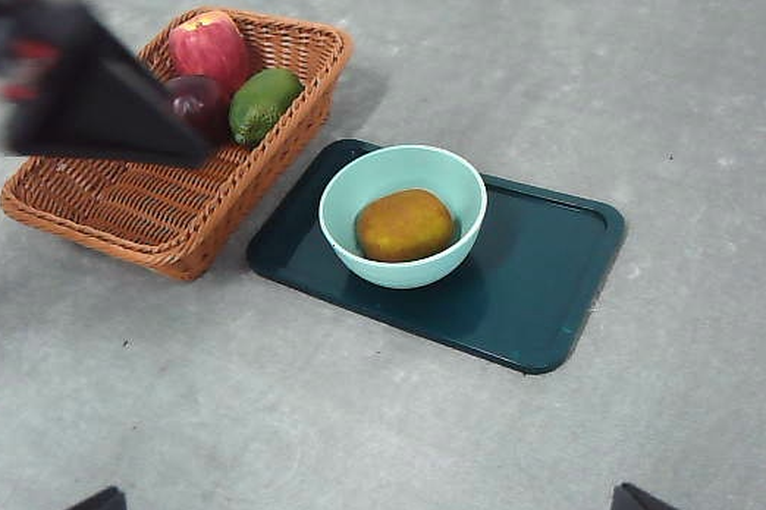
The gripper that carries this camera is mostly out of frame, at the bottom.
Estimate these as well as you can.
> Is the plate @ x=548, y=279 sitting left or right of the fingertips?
right
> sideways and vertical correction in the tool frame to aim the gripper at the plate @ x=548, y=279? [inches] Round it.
5 in to the right and 2 in down
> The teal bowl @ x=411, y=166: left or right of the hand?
right
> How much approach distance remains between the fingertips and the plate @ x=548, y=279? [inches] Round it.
15 in
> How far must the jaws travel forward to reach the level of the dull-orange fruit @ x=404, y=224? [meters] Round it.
0.37 m
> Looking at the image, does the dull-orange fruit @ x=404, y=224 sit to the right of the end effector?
yes
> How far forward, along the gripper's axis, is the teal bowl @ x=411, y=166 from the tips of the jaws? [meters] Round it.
0.42 m
